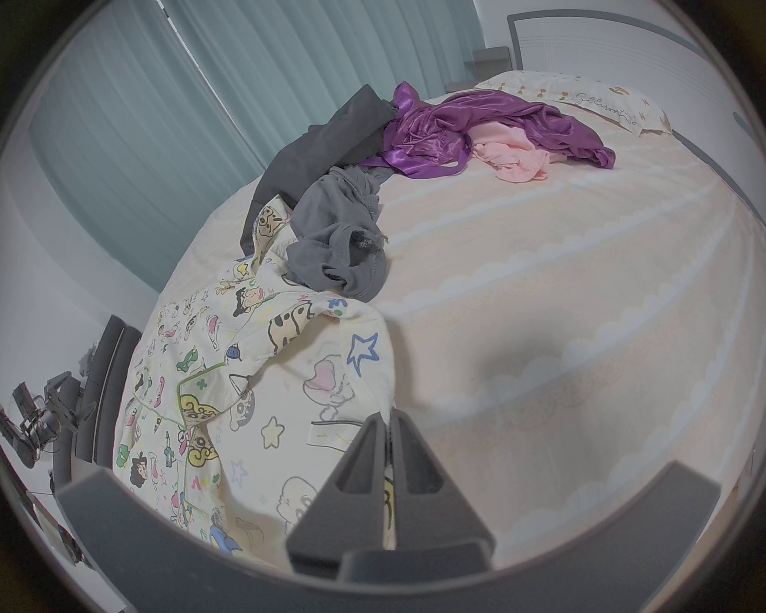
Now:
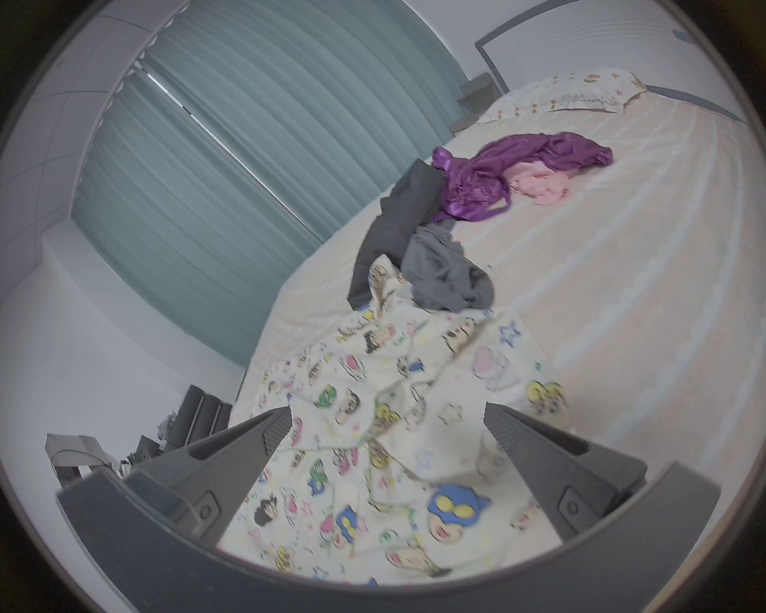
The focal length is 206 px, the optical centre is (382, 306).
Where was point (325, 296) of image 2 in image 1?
[234, 234]
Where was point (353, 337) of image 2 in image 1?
[230, 291]
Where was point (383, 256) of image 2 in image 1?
[278, 197]
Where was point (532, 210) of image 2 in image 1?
[488, 182]
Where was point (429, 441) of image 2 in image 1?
[246, 456]
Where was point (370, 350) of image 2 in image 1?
[237, 313]
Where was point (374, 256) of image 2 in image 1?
[271, 194]
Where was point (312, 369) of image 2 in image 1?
[190, 321]
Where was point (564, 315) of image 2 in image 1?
[468, 349]
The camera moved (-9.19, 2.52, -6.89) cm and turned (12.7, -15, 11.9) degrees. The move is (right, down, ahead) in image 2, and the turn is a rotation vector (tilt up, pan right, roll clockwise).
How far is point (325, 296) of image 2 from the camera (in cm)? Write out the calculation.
Match in image 1: (234, 234)
Lens distortion: too large to triangulate
Depth ≈ 61.4 cm
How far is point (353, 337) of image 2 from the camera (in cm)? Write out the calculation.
Match in image 1: (230, 291)
Lens distortion: too large to triangulate
Depth ≈ 37.4 cm
